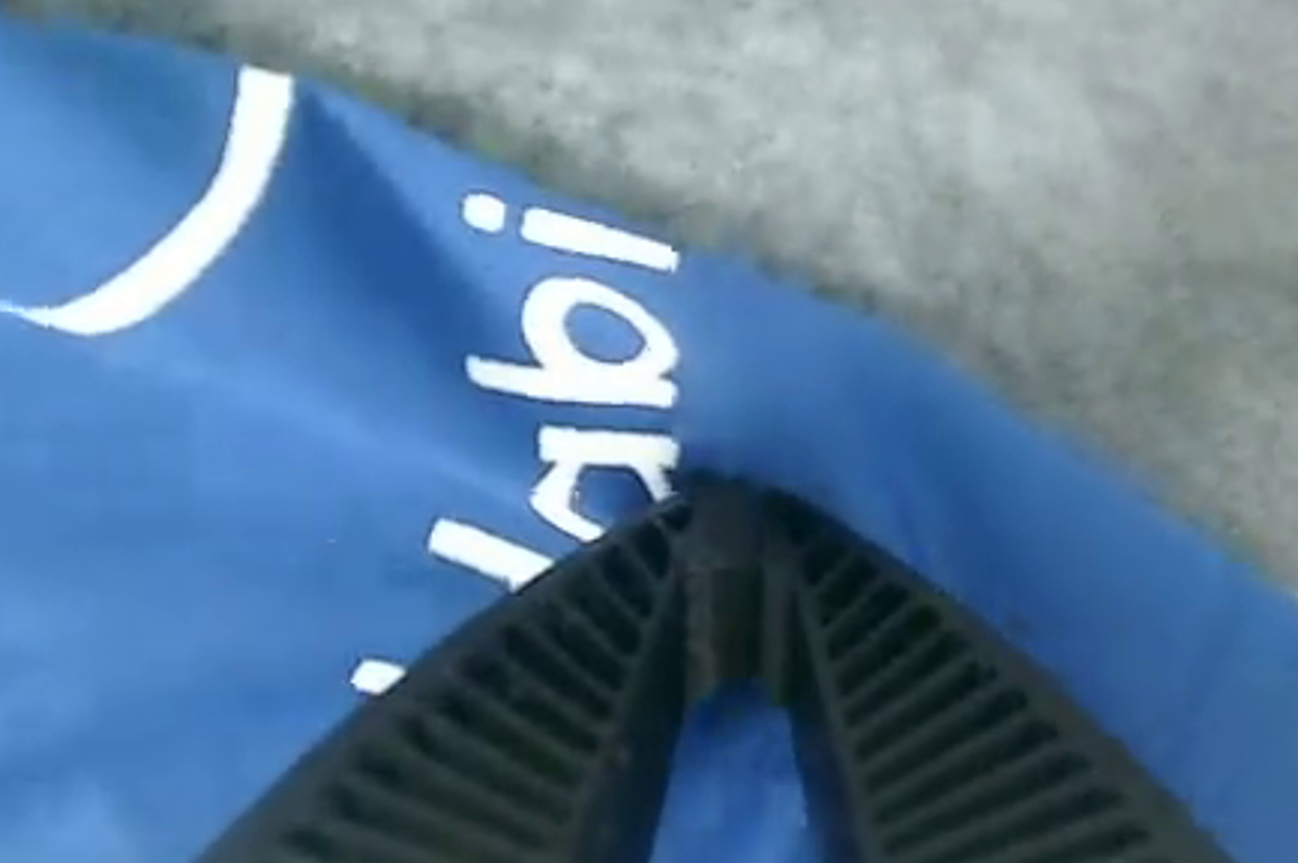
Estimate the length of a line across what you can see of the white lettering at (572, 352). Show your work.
Real size ≈ 1.1 cm
Edge pixels: (569, 403), (578, 278)
Apparent size = √((578 − 569)² + (403 − 278)²) = 125 px
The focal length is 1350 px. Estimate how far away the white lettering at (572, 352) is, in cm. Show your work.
Depth = focal length × real size ÷ apparent size = 1350 × 1.1 ÷ 125 = 11.9 cm
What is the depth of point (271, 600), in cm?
11.9
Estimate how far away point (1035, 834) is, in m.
0.089
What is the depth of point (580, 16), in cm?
11.7
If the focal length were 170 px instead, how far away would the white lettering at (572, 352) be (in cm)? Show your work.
Depth = focal length × real size ÷ apparent size = 170 × 1.1 ÷ 125 = 1.5 cm
